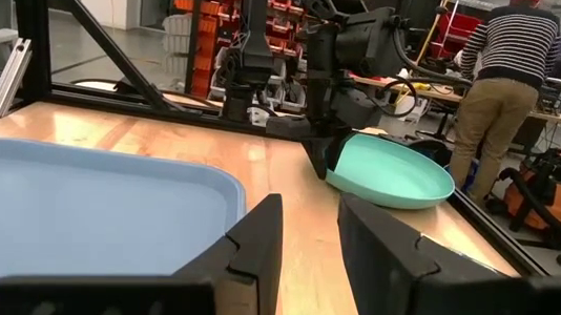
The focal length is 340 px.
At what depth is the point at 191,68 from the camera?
262.1 centimetres

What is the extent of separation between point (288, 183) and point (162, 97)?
1.003ft

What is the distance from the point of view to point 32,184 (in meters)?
0.378

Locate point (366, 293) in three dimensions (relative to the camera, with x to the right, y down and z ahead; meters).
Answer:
(0.021, 0.033, 0.083)

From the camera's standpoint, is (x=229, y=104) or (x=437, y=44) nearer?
(x=229, y=104)

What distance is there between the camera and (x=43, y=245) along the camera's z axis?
0.302 metres

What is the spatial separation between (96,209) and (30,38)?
1.279ft

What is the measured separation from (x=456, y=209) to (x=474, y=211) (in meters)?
0.031

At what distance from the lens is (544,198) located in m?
2.190

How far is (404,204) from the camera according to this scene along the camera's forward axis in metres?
0.469

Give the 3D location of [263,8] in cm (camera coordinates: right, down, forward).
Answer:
(-3.1, -26.1, 58.8)

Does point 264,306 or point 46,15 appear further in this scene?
point 46,15

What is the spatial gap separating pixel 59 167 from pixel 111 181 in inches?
2.78

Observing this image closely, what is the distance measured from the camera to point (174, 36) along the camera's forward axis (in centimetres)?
260.5

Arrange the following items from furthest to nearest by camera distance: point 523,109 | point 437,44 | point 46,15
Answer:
point 437,44, point 523,109, point 46,15

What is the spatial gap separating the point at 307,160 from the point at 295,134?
18.1 centimetres

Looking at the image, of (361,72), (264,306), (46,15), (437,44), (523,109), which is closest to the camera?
(264,306)

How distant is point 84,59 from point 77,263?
400.6cm

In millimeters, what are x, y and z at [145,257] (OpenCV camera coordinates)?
(-125, 93, 314)

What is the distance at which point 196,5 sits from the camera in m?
2.421

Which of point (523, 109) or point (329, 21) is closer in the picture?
point (329, 21)

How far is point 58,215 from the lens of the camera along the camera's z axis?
342 mm

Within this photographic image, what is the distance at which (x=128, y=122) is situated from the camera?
601 millimetres
